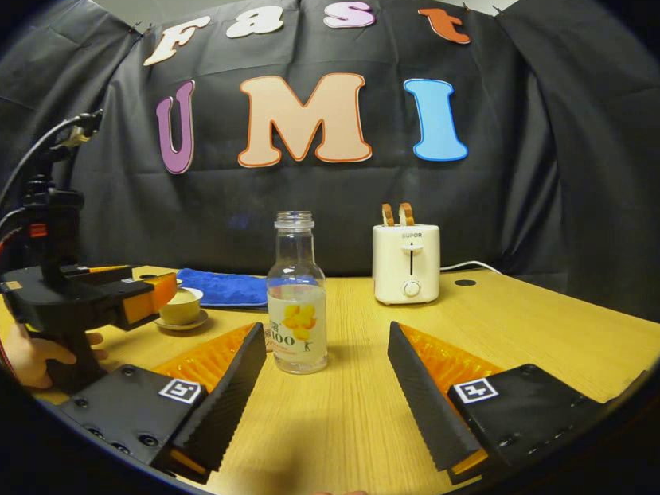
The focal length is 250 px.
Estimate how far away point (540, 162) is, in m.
0.592
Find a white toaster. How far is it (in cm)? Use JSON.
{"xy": [406, 263], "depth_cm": 43.5}
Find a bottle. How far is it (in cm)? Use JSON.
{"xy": [297, 307], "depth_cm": 22.4}
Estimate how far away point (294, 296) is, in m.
0.227
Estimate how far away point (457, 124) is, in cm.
64.9
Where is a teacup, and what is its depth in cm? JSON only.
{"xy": [182, 308], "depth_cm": 29.5}
